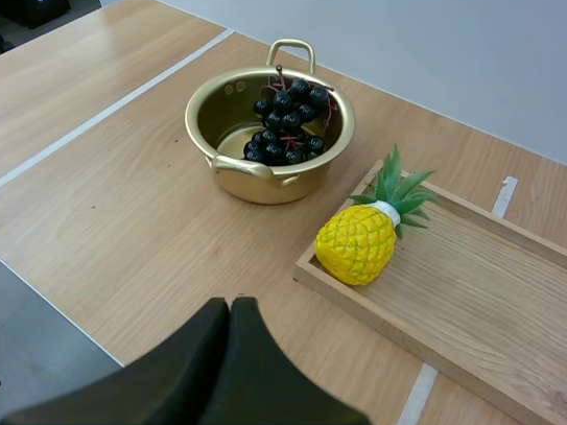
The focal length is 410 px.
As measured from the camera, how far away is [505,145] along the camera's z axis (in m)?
0.487

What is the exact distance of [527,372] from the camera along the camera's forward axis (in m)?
0.313

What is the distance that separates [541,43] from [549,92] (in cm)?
5.5

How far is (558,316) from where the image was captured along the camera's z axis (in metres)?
0.343

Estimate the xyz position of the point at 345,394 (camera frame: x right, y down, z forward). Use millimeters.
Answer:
(46, 136, 305)

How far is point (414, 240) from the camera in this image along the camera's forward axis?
38.5 cm

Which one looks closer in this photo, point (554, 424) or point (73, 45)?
point (554, 424)

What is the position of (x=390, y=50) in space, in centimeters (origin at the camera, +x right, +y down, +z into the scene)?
(13.2, -20.2, 50.2)

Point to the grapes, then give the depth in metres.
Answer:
[288, 121], 0.406 metres

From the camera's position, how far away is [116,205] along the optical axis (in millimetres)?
406

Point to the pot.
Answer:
[255, 176]

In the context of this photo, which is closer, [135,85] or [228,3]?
[135,85]

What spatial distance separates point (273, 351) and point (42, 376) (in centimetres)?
114.0

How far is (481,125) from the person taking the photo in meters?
0.498

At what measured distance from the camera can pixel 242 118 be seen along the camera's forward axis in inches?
18.55

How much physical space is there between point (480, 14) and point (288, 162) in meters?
0.254

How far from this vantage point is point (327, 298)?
35.1 cm

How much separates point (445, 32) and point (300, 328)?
14.12 inches

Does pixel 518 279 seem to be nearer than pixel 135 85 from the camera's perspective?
Yes
